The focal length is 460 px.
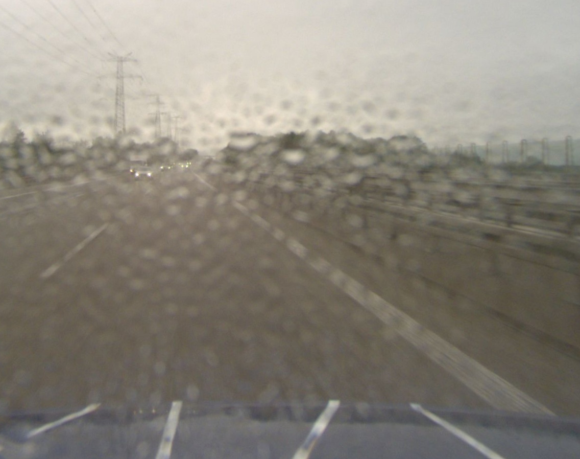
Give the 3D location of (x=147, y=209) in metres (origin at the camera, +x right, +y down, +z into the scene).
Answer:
(-5.13, -0.64, 15.84)

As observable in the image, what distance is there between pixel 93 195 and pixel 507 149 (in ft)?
107

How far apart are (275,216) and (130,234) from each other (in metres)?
4.78

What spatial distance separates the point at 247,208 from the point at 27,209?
8.57 meters

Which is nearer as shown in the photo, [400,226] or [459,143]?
[400,226]

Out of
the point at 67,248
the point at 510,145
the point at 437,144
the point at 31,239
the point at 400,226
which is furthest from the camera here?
the point at 437,144

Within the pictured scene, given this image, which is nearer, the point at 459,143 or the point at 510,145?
the point at 510,145

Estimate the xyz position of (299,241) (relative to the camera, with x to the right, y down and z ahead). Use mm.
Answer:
(62, 219, 9922)

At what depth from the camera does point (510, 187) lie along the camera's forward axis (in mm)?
37905

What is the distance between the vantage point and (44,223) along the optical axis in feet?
40.9

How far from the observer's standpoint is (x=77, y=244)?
9.23 m

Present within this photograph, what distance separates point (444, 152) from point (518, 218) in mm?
41973

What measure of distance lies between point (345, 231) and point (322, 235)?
2.60 ft

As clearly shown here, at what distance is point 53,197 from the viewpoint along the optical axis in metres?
22.4

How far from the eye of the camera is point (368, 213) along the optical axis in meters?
9.25

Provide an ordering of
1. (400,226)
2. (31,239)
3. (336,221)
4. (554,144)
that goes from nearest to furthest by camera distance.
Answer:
(400,226)
(31,239)
(336,221)
(554,144)

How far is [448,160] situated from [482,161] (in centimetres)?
501

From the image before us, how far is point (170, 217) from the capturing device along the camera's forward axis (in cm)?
1379

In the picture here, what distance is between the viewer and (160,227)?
11.6m

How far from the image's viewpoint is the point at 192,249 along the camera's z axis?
29.0ft

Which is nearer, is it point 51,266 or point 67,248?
point 51,266

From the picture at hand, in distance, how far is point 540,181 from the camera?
36.1 metres

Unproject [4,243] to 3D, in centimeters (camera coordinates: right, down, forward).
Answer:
(-617, 38, 903)
